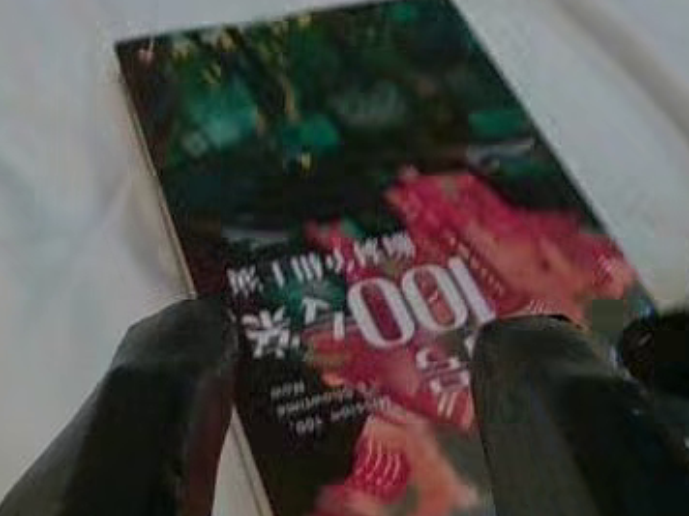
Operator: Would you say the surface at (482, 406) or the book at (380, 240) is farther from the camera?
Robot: the book at (380, 240)
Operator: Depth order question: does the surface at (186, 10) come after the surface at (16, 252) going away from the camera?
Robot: yes
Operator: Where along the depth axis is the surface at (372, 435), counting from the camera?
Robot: 0.214m
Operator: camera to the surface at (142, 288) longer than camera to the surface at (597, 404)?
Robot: yes
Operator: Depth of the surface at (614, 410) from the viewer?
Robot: 0.073m
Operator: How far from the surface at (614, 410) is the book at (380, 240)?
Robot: 0.177m
